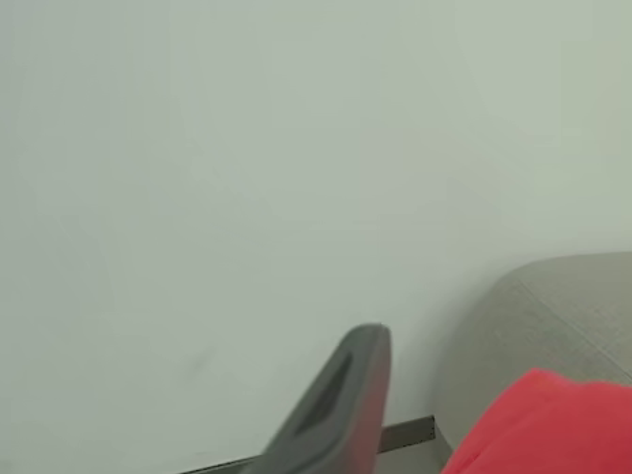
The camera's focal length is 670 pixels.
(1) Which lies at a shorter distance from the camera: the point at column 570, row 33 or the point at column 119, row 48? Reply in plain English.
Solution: It looks like the point at column 119, row 48 is nearer.
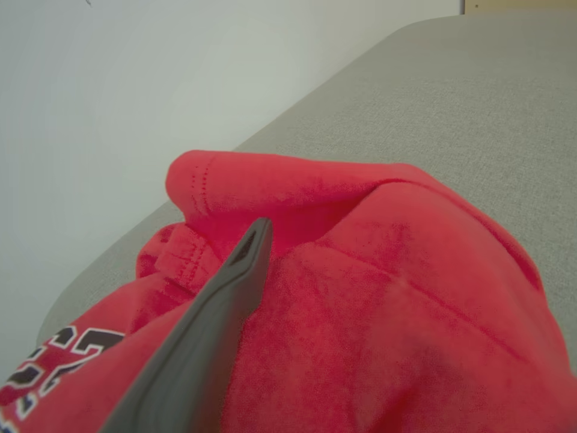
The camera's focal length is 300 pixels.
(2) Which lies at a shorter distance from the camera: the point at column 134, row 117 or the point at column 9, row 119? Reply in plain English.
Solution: It looks like the point at column 9, row 119 is nearer.
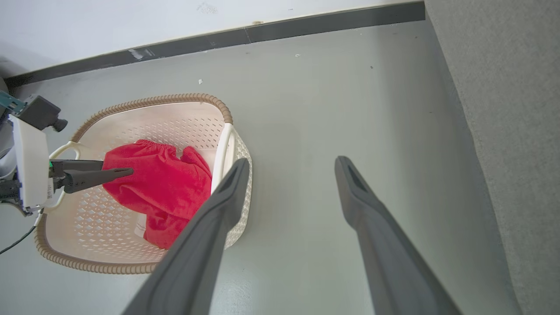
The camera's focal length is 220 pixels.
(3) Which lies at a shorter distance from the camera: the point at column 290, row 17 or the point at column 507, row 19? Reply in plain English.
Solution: It looks like the point at column 507, row 19 is nearer.
